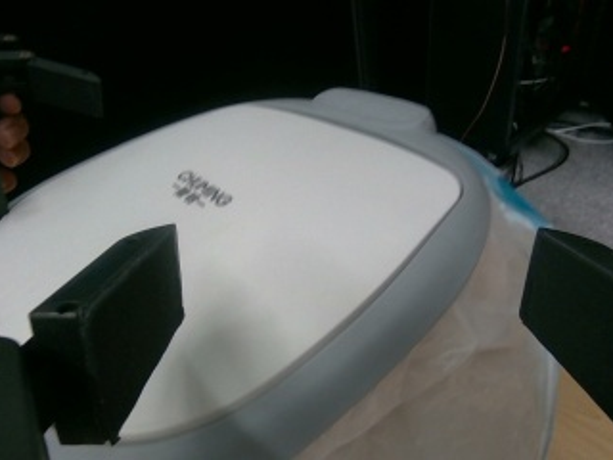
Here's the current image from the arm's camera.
Please report the distance between the lens and the pale liner bag seen at [470, 382].
13.2 cm
Answer this for the image: point [23, 98] closer to the camera than point [75, 252]? (Y/N)
N
Between point [182, 173] and the pale liner bag seen at [470, 382], what's the distance?
13.4 cm
Camera-to-point [182, 173] range?
17.5 cm
From point [148, 317], how far is point [324, 290]?
5.0 cm
Which object lies further away from the lens, point [324, 290] or point [33, 252]?
point [33, 252]
